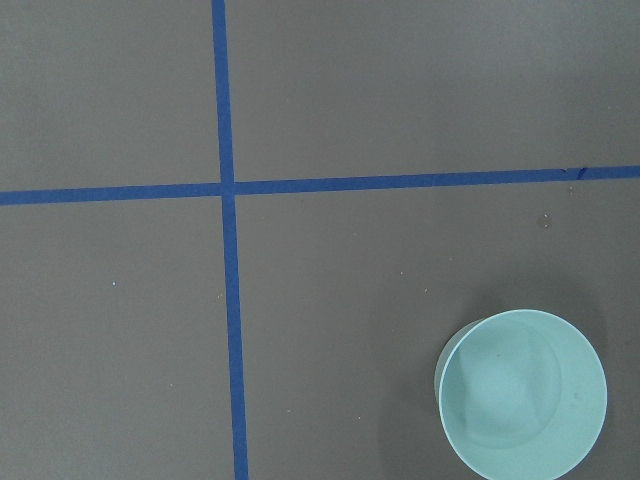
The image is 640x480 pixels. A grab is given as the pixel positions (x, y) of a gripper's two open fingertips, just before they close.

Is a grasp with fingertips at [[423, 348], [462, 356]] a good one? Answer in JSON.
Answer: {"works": true}

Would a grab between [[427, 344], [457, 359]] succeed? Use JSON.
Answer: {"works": true}

